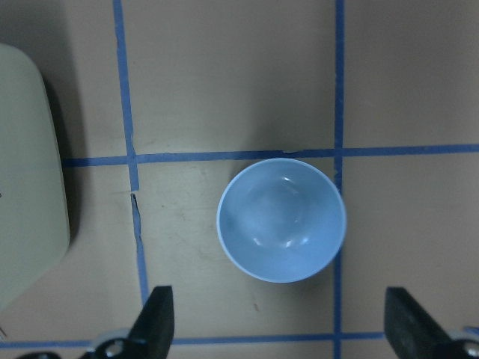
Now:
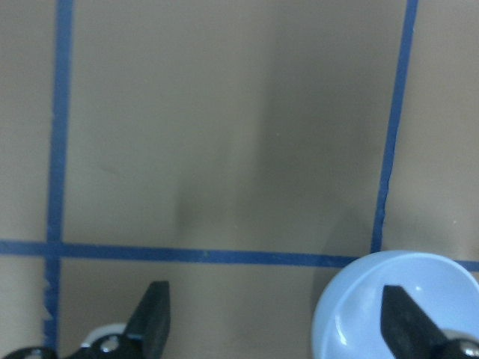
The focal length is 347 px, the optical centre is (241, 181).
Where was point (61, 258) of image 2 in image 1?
[342, 157]
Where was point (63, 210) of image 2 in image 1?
[342, 128]
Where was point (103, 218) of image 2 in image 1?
[365, 131]
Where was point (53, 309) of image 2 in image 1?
[338, 185]
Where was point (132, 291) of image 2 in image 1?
[382, 175]
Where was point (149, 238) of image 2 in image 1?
[392, 141]
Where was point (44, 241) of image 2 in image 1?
[333, 147]
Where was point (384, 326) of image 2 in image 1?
on the gripper
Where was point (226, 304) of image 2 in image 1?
[441, 181]
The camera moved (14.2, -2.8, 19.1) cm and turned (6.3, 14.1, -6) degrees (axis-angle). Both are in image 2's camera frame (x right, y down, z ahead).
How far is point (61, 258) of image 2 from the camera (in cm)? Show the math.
Match in image 1: (342, 157)
Lens distortion: small
With the camera's turn undone = (342, 157) rotated by (-6.3, -14.1, 6) degrees = (254, 201)
Disparity in x = 254 - 61 = 193 px
Pixels from centre = 254 - 241 = 13 px
Depth = (focal length * move right - pixels from centre * move ahead) / disparity = (347 * 14.2 - 13 * 19.1) / 193 = (4927.4 - 248.3) / 193 = 4679.1 / 193 = 24.2 cm
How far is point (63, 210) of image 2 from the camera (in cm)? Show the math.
Match in image 1: (342, 128)
Lens distortion: small
With the camera's turn undone = (342, 128) rotated by (-6.3, -14.1, 6) degrees = (256, 174)
Disparity in x = 256 - 63 = 193 px
Pixels from centre = 256 - 241 = 15 px
Depth = (focal length * move right - pixels from centre * move ahead) / disparity = (347 * 14.2 - 15 * 19.1) / 193 = (4927.4 - 286.5) / 193 = 4640.9 / 193 = 24.0 cm
